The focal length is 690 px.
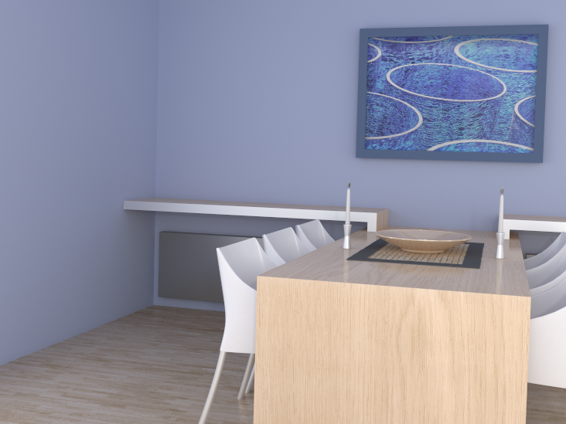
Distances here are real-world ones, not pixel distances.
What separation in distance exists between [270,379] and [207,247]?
261cm

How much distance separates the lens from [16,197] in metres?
3.88

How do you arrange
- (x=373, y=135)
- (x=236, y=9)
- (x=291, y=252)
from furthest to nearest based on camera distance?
(x=236, y=9)
(x=373, y=135)
(x=291, y=252)

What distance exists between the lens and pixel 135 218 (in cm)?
511

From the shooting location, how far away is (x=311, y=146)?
4961mm

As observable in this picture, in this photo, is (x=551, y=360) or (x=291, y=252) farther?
(x=291, y=252)

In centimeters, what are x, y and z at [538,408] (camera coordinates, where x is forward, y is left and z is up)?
(328, -123, -95)

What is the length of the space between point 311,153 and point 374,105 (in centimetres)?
58

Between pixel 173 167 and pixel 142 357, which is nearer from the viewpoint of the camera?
pixel 142 357

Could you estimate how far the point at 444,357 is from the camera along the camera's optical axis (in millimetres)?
2440

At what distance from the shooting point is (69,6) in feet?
13.8

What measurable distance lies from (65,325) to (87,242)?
0.55 meters

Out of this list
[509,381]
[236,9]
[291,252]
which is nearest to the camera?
[509,381]

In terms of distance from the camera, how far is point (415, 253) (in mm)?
3367

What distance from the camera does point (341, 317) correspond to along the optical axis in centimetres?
255

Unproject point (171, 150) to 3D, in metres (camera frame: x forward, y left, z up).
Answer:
(5.31, 0.86, 0.48)

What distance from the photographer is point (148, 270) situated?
17.5 ft

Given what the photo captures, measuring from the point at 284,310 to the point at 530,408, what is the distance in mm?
1477

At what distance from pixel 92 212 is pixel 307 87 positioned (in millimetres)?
1727

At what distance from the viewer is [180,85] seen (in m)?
5.25

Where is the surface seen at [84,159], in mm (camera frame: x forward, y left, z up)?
(4466, 1272, 339)

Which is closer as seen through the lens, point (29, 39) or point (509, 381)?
point (509, 381)

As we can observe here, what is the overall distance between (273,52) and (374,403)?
3.13 metres
